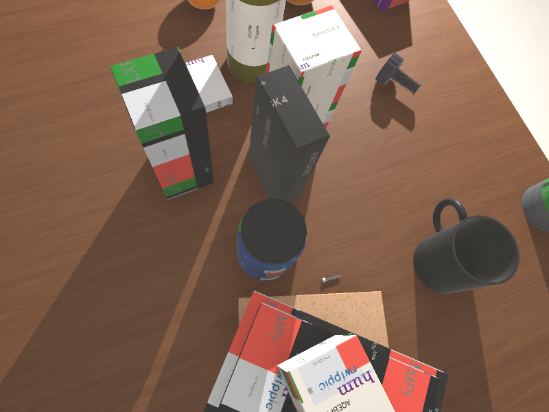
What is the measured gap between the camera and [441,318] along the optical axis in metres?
0.52

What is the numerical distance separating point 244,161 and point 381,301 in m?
0.27

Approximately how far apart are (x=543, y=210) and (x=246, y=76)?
471mm

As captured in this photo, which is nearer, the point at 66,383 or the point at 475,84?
the point at 66,383

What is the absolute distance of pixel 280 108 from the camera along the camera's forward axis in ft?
1.24

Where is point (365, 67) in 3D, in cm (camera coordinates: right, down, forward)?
(14.9, -22.7, 63.8)

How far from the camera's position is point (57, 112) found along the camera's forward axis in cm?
55.6

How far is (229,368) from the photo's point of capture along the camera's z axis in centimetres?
40.4

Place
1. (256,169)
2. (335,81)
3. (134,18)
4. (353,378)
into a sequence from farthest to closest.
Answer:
1. (134,18)
2. (256,169)
3. (335,81)
4. (353,378)

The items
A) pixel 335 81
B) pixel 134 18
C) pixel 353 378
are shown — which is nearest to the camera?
pixel 353 378

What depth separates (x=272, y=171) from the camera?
1.554 ft

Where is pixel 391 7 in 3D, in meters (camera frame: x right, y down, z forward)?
(0.205, -0.348, 0.683)

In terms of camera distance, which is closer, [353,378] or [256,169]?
[353,378]

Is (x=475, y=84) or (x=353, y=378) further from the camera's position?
(x=475, y=84)

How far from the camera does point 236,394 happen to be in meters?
0.39

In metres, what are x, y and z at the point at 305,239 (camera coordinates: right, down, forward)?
(0.032, 0.035, 0.412)

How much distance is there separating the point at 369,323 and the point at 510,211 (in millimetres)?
303

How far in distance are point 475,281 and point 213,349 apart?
0.32 metres

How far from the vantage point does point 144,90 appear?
1.196 feet

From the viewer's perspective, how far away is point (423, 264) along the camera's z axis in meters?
0.51

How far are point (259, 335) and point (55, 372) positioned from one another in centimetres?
25.2

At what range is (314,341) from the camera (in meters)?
0.41

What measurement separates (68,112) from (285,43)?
34.7cm
